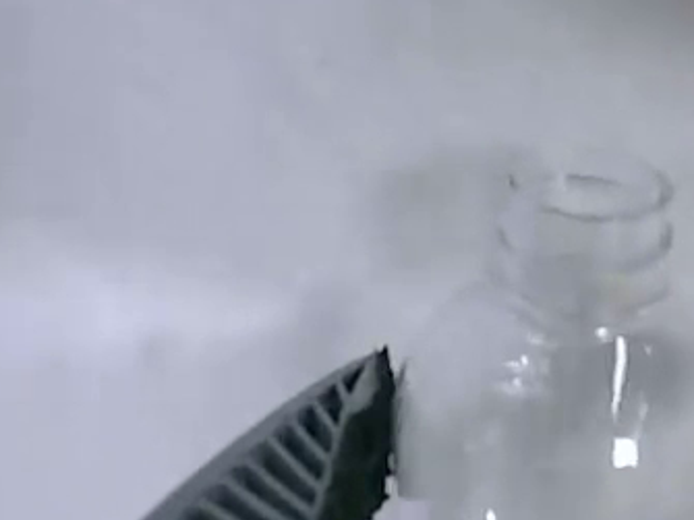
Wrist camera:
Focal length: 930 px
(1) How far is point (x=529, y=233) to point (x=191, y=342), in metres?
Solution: It comes to 0.054 metres.
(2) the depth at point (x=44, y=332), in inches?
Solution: 5.8 inches from the camera.
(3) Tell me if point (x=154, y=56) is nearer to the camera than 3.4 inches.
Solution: nope
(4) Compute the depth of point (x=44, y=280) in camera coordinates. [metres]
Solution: Around 0.143 metres.
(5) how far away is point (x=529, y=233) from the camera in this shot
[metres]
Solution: Around 0.126 metres.
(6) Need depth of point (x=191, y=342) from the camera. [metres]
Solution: About 0.145 metres.
